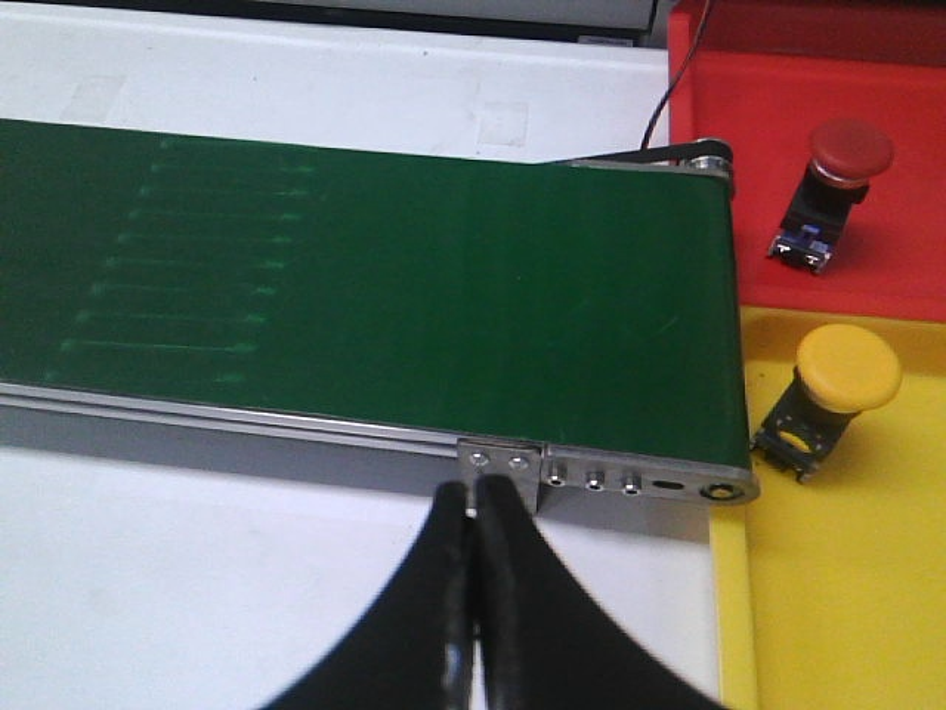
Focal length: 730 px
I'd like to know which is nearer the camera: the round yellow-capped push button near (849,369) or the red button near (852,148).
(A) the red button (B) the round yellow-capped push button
B

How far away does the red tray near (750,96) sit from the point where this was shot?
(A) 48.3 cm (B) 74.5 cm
A

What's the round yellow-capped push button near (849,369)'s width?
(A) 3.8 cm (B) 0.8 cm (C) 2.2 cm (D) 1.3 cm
A

